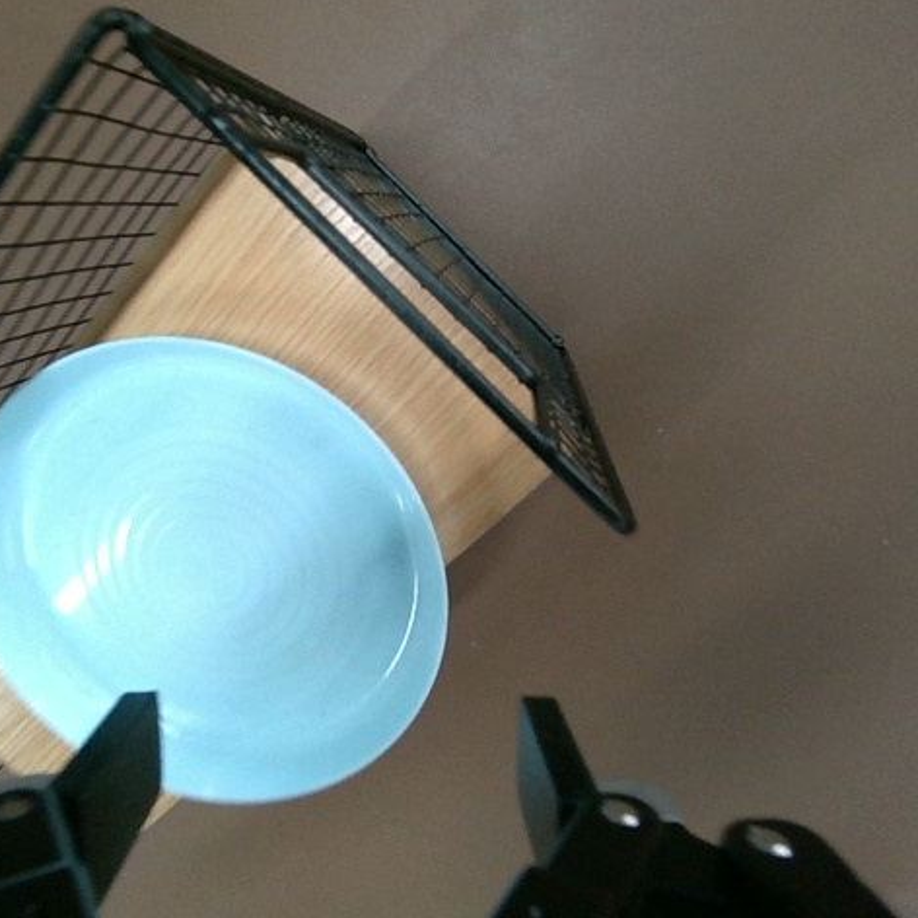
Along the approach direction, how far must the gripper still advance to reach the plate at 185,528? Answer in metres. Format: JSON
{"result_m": 0.112}
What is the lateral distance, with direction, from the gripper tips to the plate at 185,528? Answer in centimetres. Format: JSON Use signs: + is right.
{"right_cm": -6.4}
